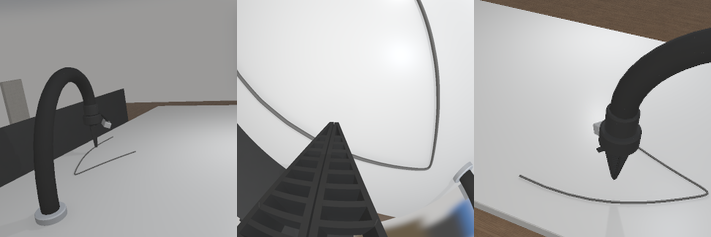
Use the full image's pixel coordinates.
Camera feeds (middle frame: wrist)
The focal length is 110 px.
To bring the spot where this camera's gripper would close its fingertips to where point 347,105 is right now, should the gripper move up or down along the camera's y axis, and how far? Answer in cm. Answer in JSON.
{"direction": "up", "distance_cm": 2.3}

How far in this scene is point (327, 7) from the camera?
7.4 cm

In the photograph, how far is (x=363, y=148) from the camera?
154 mm

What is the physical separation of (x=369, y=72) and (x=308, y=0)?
0.11 meters

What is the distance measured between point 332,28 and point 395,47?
67 mm

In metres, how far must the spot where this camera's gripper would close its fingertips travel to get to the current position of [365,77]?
0.06

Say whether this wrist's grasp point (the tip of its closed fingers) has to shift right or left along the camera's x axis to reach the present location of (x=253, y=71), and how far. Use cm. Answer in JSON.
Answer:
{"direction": "left", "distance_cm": 10.8}

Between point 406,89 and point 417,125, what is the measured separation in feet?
0.19

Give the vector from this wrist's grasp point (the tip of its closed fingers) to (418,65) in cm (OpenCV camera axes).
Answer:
(9.4, -6.8, 0.4)

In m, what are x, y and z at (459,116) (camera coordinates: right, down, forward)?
(0.186, -0.003, 0.143)

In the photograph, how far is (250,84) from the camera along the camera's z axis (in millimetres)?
101

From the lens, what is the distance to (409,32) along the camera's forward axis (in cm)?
9.0

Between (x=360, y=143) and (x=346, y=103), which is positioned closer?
(x=346, y=103)

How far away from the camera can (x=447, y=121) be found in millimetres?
145

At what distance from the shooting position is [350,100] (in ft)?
0.40

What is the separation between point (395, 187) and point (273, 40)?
0.34 meters

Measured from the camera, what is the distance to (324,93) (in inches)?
4.61

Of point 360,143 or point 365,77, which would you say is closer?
point 365,77

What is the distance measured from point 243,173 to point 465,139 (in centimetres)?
70.0

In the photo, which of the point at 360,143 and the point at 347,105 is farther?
the point at 360,143

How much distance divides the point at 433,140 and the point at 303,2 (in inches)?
10.37

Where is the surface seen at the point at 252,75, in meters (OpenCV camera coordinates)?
(-0.132, -0.057, 0.096)

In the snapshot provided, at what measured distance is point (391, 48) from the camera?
0.10 m

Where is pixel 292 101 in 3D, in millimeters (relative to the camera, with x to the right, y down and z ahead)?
(-74, -20, 118)

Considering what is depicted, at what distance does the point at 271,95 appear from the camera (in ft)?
0.37
